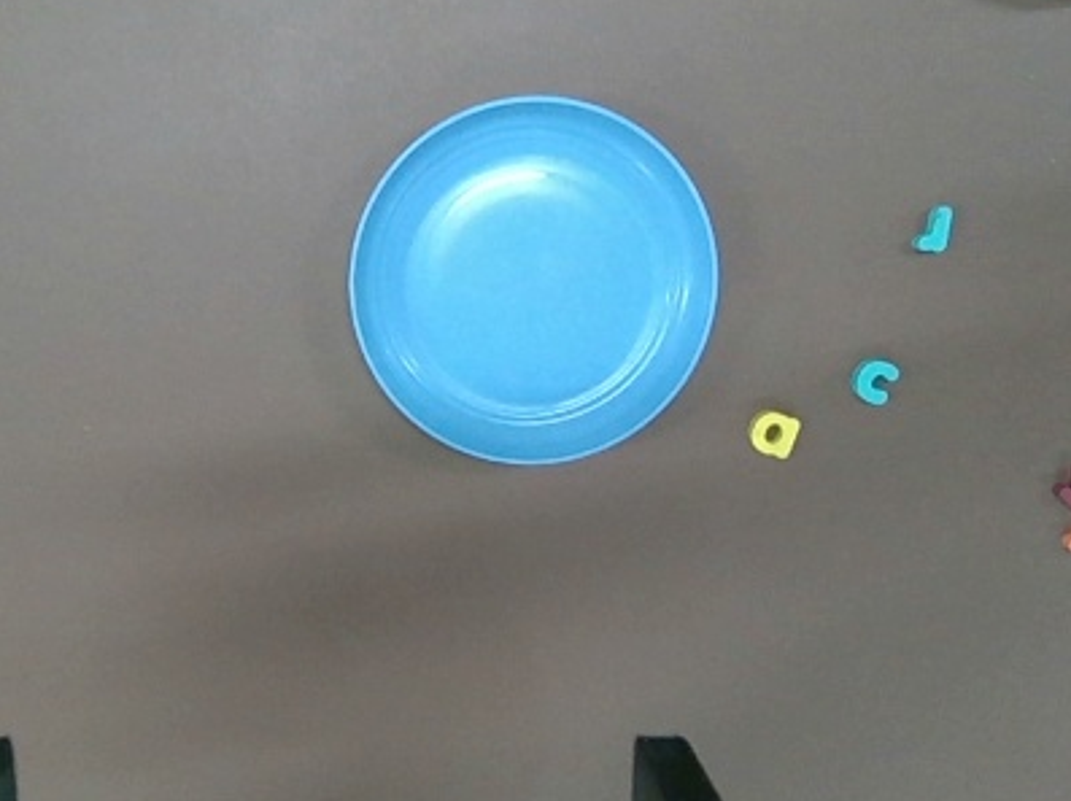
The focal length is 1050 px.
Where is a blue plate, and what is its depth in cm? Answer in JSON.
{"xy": [535, 281], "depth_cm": 57.5}
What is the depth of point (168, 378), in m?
0.589
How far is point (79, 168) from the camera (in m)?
0.569
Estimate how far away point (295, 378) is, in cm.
59.0
